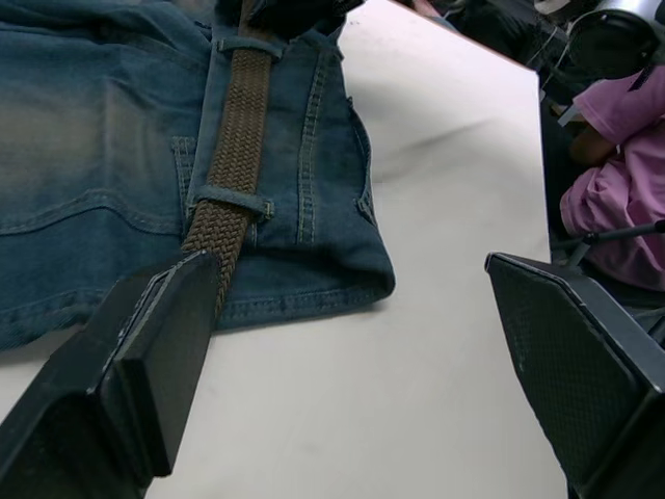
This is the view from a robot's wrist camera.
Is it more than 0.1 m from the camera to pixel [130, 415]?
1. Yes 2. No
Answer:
2.
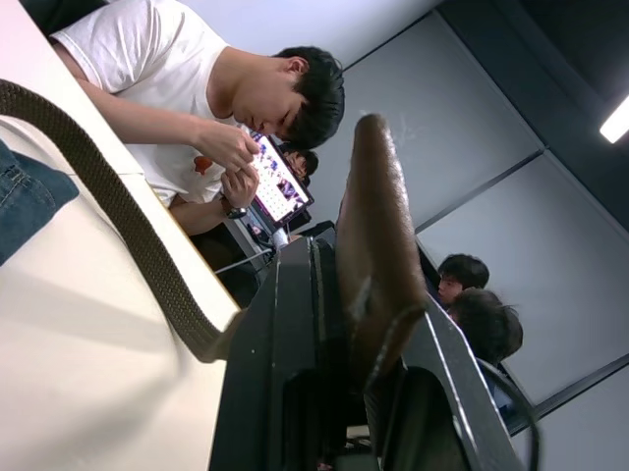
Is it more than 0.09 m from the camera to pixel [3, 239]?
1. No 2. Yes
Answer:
2.
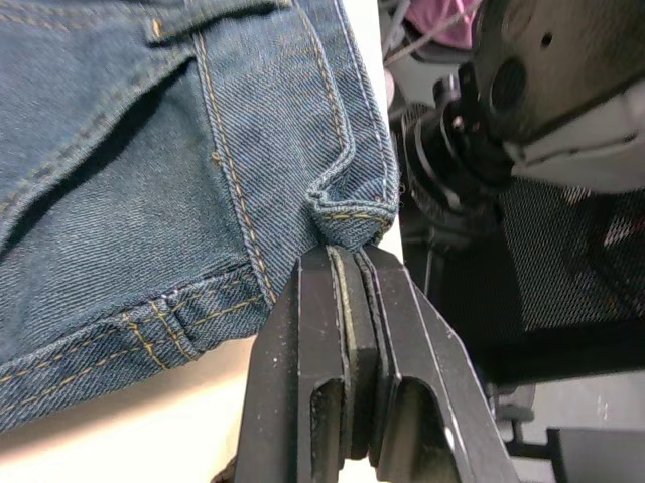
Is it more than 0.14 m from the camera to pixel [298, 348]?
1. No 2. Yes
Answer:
1.
